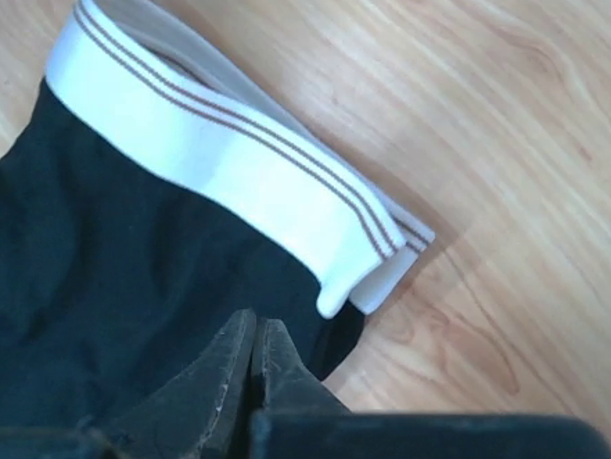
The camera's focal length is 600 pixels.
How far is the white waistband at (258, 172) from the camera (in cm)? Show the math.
Actual size ≈ 13.4 cm
Endpoints: (68, 19), (396, 284)
Size in pixels = √((396 − 68)² + (284 − 19)²) = 422 px
Depth = focal length × actual size ÷ size in pixels = 600 × 13.4 ÷ 422 = 19.1 cm
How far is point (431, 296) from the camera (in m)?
0.199
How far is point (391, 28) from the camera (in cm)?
19.3
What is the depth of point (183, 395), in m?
0.092
